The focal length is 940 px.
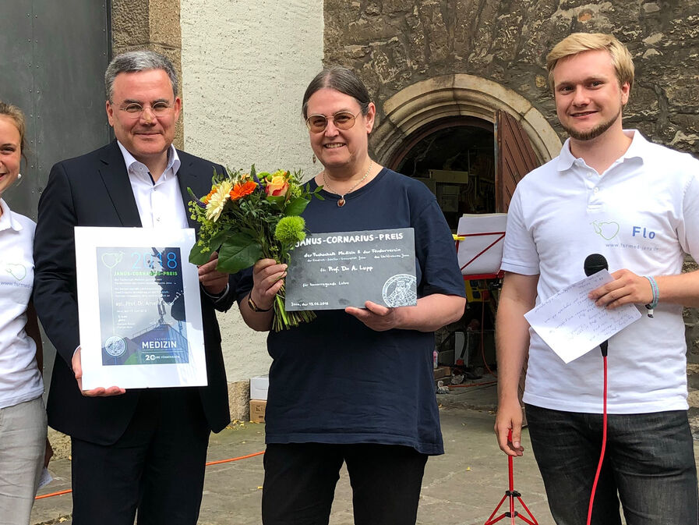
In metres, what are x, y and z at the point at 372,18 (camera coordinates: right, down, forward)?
(0.20, -2.15, 8.26)

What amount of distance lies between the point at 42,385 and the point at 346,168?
1.07m

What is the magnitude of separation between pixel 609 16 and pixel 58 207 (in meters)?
5.68

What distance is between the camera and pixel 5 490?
8.05 ft

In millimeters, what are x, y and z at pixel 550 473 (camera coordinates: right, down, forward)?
(532, 560, 2501)

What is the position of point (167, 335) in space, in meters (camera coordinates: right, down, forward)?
(-0.48, 0.19, 2.45)

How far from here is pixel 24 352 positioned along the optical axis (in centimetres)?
252

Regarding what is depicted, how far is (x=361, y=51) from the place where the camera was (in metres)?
8.34

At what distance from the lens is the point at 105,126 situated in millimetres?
6650

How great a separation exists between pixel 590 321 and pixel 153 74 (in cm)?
131

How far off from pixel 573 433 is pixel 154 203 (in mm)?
1284

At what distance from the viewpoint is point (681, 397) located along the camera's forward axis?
237 cm

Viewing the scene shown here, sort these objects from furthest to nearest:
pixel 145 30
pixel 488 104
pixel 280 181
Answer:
pixel 488 104 > pixel 145 30 > pixel 280 181

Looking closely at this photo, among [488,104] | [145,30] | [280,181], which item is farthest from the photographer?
[488,104]

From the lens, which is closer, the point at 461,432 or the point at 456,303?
the point at 456,303

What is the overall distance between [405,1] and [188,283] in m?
6.13

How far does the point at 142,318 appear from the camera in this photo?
7.92 ft

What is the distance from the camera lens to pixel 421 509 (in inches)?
197

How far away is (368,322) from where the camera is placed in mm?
2339

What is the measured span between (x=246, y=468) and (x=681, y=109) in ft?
13.1

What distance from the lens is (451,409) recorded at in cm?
842

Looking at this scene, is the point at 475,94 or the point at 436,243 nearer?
the point at 436,243
